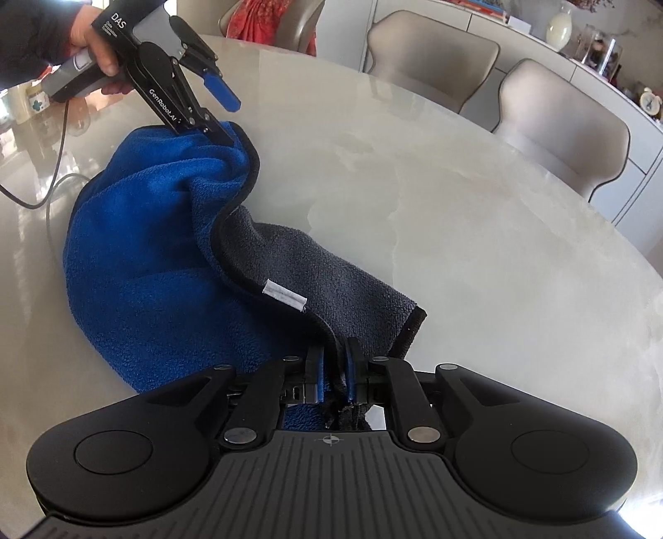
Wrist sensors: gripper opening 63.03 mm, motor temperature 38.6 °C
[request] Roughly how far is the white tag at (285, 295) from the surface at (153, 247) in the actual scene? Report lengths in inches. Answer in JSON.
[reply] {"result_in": 3.7}
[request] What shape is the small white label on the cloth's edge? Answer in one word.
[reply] Rectangular
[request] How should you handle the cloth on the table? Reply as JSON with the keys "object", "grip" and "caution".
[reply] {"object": "blue and grey cloth", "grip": "pinch the black edging firmly between the fingers", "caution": "move slowly and avoid pulling hard against the other gripper"}
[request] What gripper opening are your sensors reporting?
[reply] 63.03 mm
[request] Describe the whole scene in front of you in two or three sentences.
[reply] A blue and dark grey cloth with black edging lies on a glossy, pale marble-look table, with your black gripper at one part of it. At the upper left, a person's hand holds another gripper, marked DAS, that reaches to the far part of the cloth. Behind the table are light-coloured chairs and white cabinets with various items on top.
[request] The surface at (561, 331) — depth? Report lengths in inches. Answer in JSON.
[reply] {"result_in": 7.9}
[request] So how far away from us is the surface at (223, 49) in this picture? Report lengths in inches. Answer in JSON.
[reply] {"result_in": 21.5}
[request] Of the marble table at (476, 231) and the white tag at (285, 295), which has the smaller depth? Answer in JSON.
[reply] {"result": "white tag"}
